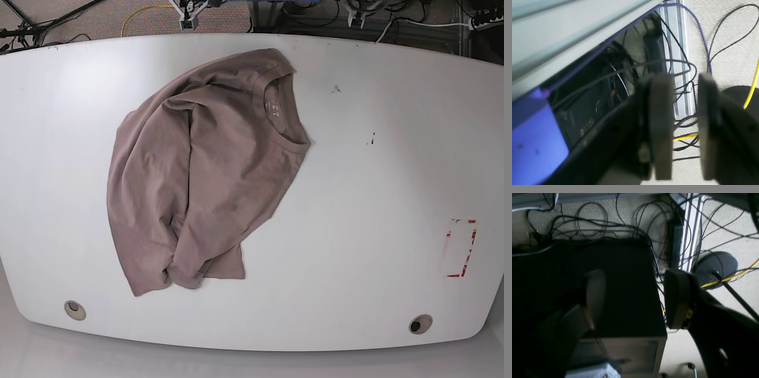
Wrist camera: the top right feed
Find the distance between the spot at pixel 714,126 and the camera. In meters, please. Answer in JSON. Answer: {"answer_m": 0.09}
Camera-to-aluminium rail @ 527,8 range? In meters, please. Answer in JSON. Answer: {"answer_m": 0.18}
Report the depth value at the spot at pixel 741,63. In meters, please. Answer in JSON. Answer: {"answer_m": 0.62}
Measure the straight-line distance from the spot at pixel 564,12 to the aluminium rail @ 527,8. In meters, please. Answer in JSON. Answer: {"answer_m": 0.03}
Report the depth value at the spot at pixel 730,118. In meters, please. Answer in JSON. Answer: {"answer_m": 0.08}
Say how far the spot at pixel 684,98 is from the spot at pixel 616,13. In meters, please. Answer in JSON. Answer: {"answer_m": 0.47}
